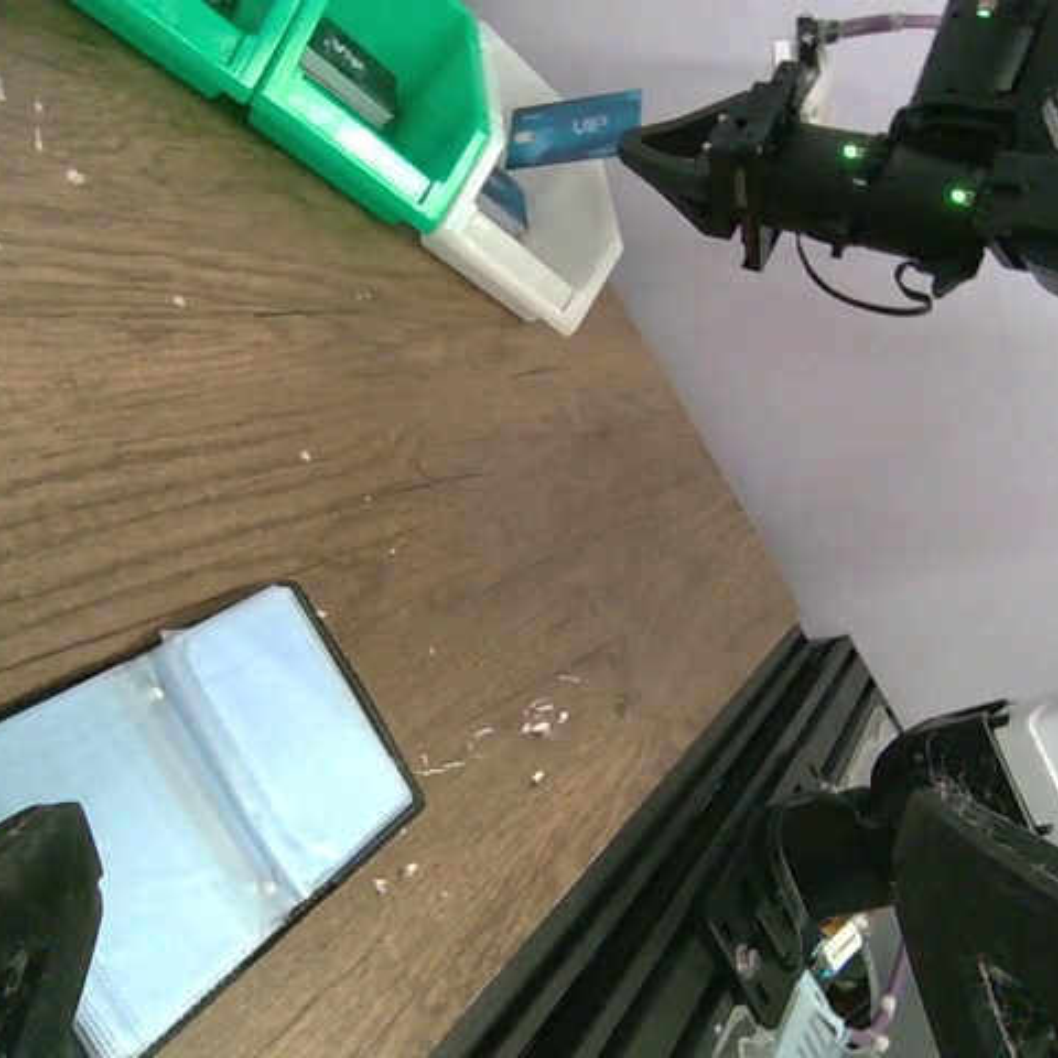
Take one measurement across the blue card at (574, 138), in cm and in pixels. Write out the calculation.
Physical span ≈ 4.0 cm
Edges: (569, 99), (578, 160)
Span in the image = √((578 − 569)² + (160 − 99)²) = 62 px
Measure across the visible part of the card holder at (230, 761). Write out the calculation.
Physical span ≈ 10.0 cm
Edges: (78, 676), (254, 956)
Span in the image = √((254 − 78)² + (956 − 676)²) = 331 px
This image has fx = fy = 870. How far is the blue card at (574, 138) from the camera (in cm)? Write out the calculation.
Depth = focal length × physical span / span in the image = 870 × 4.0 / 62 = 56.1 cm
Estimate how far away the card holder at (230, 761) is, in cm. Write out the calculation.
Depth = focal length × physical span / span in the image = 870 × 10.0 / 331 = 26.3 cm
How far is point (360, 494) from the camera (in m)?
0.401
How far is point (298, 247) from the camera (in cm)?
45.2
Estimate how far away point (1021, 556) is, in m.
0.670
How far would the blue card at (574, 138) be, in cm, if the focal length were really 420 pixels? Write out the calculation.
Depth = focal length × physical span / span in the image = 420 × 4.0 / 62 = 27.1 cm
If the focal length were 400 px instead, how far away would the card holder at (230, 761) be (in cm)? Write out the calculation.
Depth = focal length × physical span / span in the image = 400 × 10.0 / 331 = 12.1 cm
